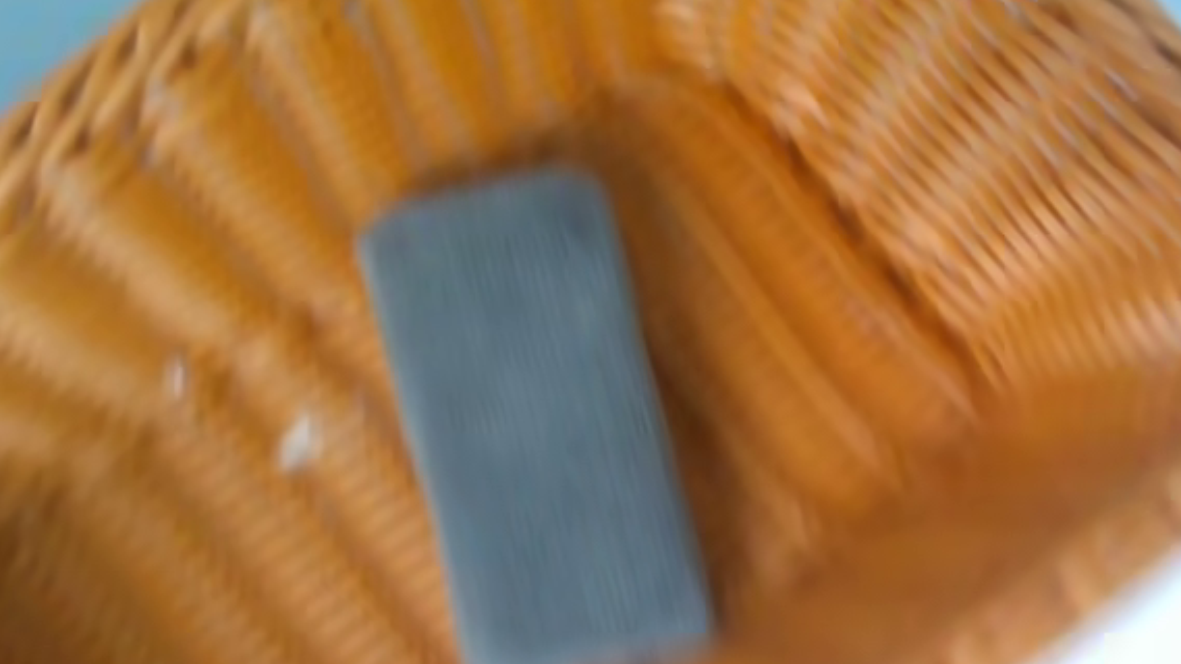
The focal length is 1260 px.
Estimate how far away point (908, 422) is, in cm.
30.2
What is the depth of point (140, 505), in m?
0.305
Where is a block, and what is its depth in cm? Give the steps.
Pixel: (532, 426)
Edge pixels: (416, 462), (661, 400)
Size in the image = √((661 − 416)² + (462 − 400)²) = 253 px
Physical size ≈ 5.7 cm
Depth = focal length × physical size / size in the image = 1260 × 5.7 / 253 = 28.4 cm
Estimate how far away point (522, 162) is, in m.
0.317
